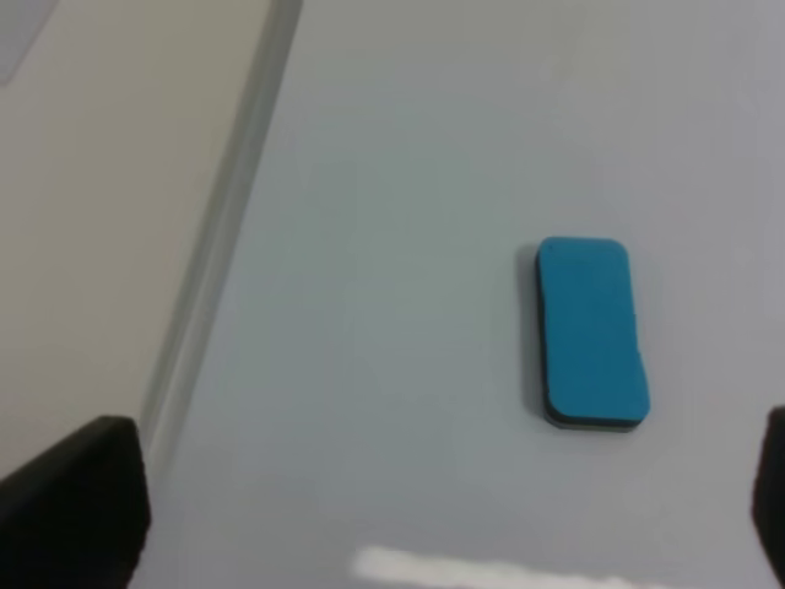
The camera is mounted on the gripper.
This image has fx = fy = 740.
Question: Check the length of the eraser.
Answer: 10.3 centimeters.

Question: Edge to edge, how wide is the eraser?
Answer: 4.7 centimeters.

